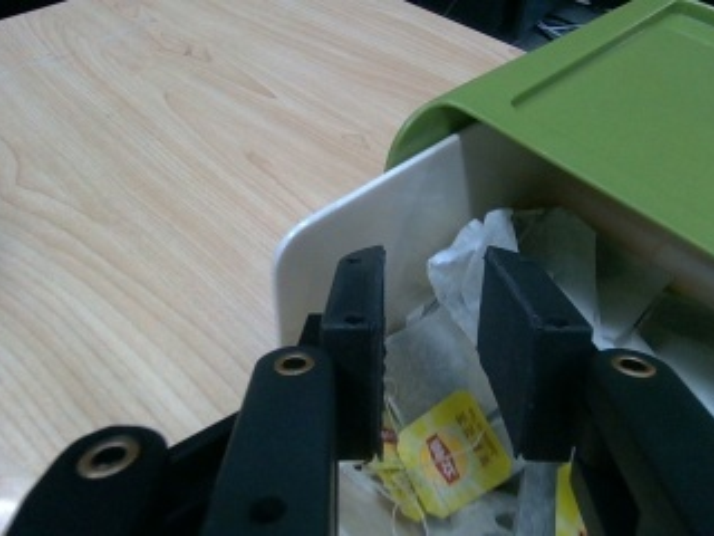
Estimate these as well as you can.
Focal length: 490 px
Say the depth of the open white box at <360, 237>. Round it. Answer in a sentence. The open white box at <360, 237> is at a depth of 12 cm.
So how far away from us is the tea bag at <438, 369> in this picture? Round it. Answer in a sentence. From where the picture was taken, the tea bag at <438, 369> is about 16 cm away.
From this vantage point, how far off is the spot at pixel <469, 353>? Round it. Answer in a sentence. The spot at pixel <469, 353> is at a depth of 15 cm.
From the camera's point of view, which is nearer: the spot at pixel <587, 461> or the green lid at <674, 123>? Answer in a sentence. Between the spot at pixel <587, 461> and the green lid at <674, 123>, the one that comes first in depth is the spot at pixel <587, 461>.
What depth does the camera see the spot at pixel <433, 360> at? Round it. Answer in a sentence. The distance from the camera to the spot at pixel <433, 360> is 16 cm.
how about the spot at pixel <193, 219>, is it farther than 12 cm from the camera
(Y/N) Y.
